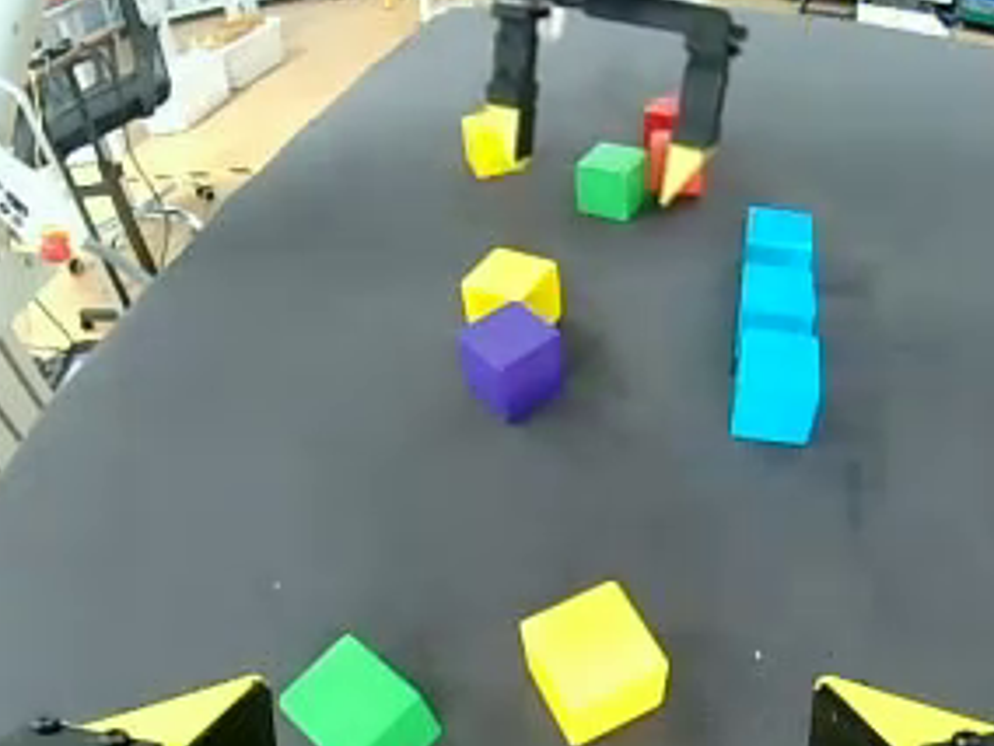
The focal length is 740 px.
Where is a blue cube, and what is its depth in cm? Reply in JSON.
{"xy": [775, 387], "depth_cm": 25.8}
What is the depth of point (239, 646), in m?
0.23
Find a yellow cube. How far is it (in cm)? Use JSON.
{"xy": [596, 663], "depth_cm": 18.6}
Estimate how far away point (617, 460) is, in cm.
27.4
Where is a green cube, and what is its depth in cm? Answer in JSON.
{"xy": [355, 709], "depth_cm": 18.0}
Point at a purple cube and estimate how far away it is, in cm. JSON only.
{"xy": [512, 351], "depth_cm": 27.3}
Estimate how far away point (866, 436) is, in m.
0.27
